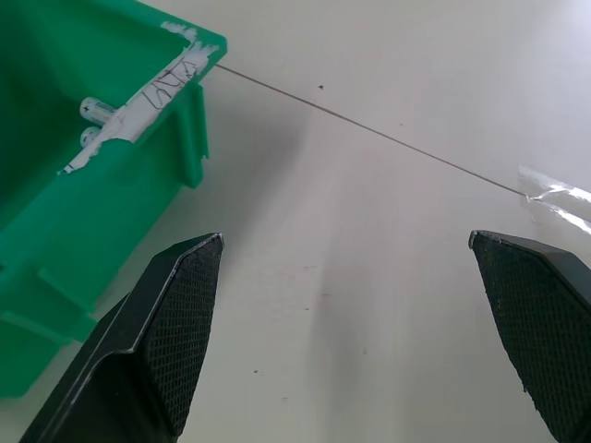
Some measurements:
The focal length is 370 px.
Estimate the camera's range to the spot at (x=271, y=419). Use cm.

approximately 14.2 cm

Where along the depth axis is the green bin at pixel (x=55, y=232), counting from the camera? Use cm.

approximately 11.1 cm

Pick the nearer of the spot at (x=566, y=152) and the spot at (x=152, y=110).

the spot at (x=152, y=110)

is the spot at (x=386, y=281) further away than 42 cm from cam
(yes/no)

no

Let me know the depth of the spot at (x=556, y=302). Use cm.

approximately 6.7 cm

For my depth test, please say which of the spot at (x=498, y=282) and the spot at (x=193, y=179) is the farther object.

the spot at (x=193, y=179)

